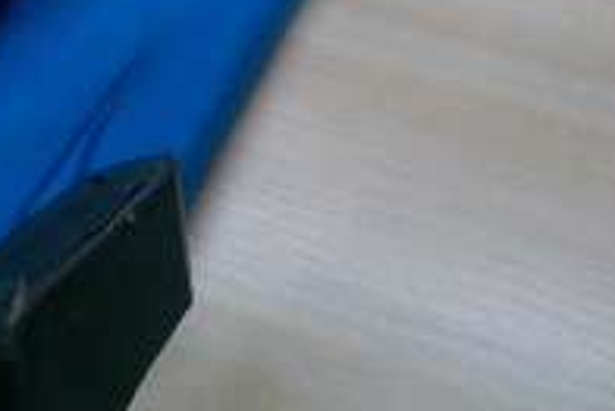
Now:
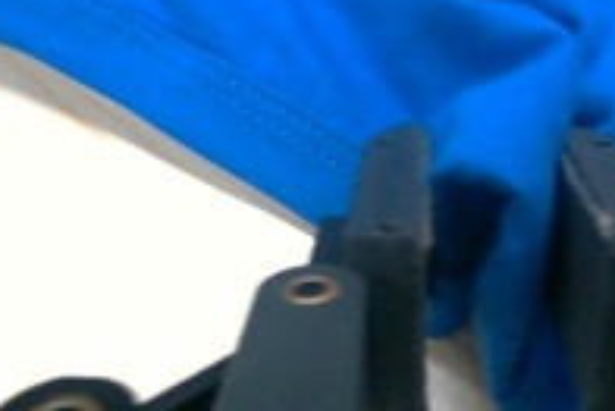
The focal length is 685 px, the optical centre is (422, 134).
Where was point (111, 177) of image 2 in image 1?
out of view
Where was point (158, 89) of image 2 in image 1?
out of view
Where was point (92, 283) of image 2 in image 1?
out of view
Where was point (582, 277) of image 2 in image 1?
on the gripper
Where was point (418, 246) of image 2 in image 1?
on the gripper
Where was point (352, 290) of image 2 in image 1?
on the gripper
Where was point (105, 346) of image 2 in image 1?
out of view
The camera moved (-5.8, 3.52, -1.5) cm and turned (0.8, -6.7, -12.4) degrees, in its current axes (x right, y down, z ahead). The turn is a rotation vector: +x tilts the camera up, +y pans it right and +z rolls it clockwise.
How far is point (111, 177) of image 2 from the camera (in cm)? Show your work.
In image 1: out of view, so can't triangulate
Depth by eye ≈ 12.1 cm
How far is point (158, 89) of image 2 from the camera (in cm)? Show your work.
In image 1: out of view, so can't triangulate
Depth by eye ≈ 10.4 cm
